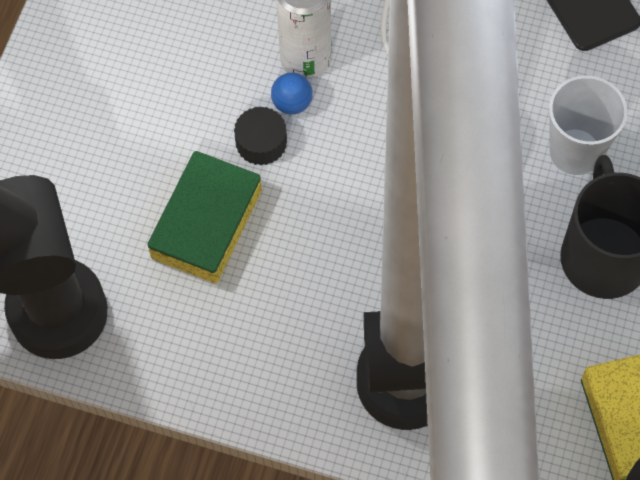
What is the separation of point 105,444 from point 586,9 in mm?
1082

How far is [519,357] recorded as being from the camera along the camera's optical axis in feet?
2.632

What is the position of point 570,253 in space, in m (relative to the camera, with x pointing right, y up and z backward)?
(0.238, -0.013, -1.520)

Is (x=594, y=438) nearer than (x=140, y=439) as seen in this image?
Yes

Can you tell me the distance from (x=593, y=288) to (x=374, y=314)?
9.57 inches

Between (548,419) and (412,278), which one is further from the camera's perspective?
(548,419)

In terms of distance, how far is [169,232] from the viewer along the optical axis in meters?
1.548

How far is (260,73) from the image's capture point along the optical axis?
165.6 centimetres

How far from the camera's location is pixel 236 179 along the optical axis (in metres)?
1.570

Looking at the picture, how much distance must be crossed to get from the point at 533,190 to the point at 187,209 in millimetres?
346

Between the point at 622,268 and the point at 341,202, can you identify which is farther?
the point at 341,202

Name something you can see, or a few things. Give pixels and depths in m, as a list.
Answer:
- ball (291,93): 1.600 m
- cap (260,135): 1.596 m

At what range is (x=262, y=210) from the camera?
1.593 meters

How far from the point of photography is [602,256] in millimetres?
1466

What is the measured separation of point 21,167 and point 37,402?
871 mm

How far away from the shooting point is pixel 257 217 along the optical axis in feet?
5.217

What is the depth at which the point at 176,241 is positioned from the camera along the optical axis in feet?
5.065

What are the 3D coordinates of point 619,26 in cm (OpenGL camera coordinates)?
(31.2, 22.2, -166.4)
